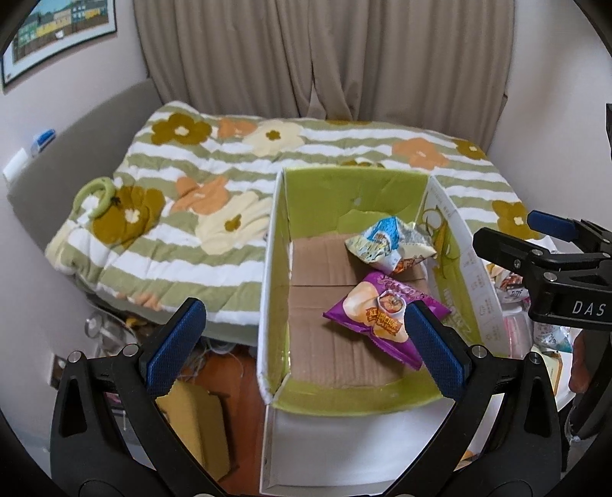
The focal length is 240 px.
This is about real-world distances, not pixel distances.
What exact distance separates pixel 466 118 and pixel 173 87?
1810mm

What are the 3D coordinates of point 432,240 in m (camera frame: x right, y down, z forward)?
(0.205, 0.010, 0.340)

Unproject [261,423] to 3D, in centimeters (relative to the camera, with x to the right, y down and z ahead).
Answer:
(-16.6, 71.5, 66.5)

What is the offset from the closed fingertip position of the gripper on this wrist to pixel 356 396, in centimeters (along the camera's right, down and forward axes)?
(5.4, 13.5, 7.0)

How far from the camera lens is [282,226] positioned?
0.32 meters

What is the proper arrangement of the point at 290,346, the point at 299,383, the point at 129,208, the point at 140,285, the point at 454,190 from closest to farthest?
the point at 299,383 < the point at 290,346 < the point at 140,285 < the point at 129,208 < the point at 454,190

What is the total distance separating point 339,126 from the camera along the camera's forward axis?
108.0 centimetres

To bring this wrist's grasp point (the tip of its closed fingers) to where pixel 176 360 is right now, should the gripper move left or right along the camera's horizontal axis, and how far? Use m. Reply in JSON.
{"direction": "left", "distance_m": 0.052}

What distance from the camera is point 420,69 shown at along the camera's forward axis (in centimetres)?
92.6

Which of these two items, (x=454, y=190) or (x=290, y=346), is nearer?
(x=290, y=346)

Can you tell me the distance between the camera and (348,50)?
91.8 cm

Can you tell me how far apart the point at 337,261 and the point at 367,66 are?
45.91 inches

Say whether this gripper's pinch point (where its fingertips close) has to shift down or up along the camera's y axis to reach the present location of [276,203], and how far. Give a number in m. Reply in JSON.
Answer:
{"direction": "up", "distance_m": 0.073}

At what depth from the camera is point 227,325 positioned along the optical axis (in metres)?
0.52

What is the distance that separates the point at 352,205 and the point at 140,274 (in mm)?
595

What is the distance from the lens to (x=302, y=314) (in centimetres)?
31.2

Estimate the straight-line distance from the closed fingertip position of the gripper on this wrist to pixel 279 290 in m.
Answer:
0.14

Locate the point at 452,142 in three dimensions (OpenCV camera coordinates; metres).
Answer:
(0.818, -0.512, 1.055)

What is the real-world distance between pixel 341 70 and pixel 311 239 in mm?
1082

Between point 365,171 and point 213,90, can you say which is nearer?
point 365,171

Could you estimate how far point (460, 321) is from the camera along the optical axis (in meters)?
0.25

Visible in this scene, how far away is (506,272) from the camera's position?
0.28 m

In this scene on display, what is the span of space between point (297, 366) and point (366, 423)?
121mm

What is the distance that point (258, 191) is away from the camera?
785 millimetres

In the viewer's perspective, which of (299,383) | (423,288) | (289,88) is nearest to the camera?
(299,383)

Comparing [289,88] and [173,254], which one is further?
[289,88]

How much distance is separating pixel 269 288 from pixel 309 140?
36.95 inches
